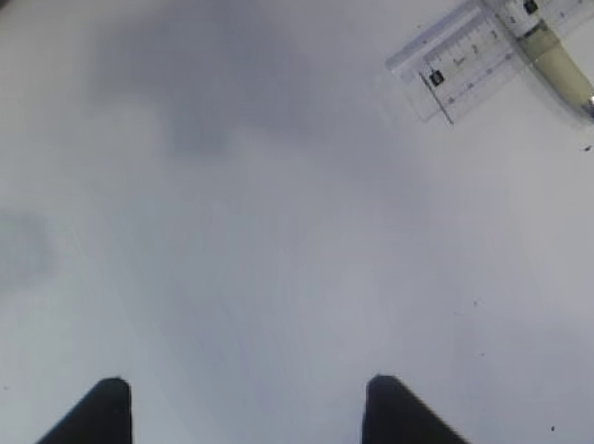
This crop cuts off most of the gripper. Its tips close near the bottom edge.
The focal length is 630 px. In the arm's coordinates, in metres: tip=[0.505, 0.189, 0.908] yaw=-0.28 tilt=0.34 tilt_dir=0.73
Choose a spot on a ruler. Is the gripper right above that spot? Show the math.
Ruler: pixel (459, 63)
Going straight down, the gripper lands at: (181, 307)
Gap right in the image ~ 0.116 m
Gap up in the image ~ 0.101 m
Image right, in the arm's axes = (cos(yaw), sin(yaw)) = (cos(-0.28), sin(-0.28)) = (0.961, -0.276)
Image up, in the arm's axes = (-sin(yaw), cos(yaw)) = (0.276, 0.961)
Move = gap right * image right + gap up * image up = 0.116 * (0.961, -0.276) + 0.101 * (0.276, 0.961) = (0.139, 0.065) m
Target = tip + move = (0.505, 0.189) + (0.139, 0.065) = (0.644, 0.254) m
Length of the move = sqrt(0.139**2 + 0.065**2) = 0.153 m
Lined up (within 0.02 m)? 0.153 >= 0.02, so no
